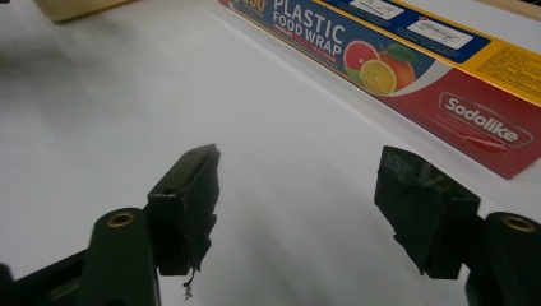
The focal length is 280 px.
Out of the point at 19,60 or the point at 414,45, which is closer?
the point at 414,45

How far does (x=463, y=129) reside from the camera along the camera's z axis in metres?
0.177

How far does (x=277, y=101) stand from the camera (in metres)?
0.226

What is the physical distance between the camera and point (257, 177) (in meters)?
0.182

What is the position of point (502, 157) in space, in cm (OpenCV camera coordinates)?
(14.2, 0.2, 16.7)

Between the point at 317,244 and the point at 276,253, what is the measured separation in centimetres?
2.3

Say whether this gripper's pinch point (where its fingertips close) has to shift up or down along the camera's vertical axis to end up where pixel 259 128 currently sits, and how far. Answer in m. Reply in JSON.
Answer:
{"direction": "up", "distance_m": 0.027}

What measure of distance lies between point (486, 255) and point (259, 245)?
11.1 centimetres

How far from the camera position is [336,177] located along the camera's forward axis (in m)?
0.181

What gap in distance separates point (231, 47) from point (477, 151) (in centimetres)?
22.3

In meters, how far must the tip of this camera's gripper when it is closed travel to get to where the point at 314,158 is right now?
0.081

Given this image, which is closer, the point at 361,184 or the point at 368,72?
the point at 361,184

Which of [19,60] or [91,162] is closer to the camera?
[91,162]

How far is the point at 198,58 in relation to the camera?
26.5 cm

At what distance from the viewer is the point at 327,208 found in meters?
0.167

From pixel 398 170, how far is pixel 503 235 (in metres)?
0.033

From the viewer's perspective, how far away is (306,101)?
8.86 inches

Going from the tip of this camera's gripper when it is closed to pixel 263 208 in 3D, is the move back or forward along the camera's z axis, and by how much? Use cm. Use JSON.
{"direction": "forward", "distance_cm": 5.6}

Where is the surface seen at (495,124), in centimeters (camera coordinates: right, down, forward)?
(13.3, -1.7, 16.1)

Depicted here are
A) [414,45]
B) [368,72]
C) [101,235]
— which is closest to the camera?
[101,235]

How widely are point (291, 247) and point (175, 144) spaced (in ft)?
0.360

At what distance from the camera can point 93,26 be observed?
30.4 centimetres

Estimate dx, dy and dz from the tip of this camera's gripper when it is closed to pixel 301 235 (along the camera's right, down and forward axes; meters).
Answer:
(0.009, 0.038, 0.046)

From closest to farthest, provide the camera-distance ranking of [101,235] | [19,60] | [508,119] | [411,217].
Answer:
[101,235]
[411,217]
[508,119]
[19,60]

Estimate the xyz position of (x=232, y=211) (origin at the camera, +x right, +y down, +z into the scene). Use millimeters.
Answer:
(-22, 35, 168)

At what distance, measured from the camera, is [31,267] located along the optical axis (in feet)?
0.481

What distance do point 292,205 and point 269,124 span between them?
70 mm
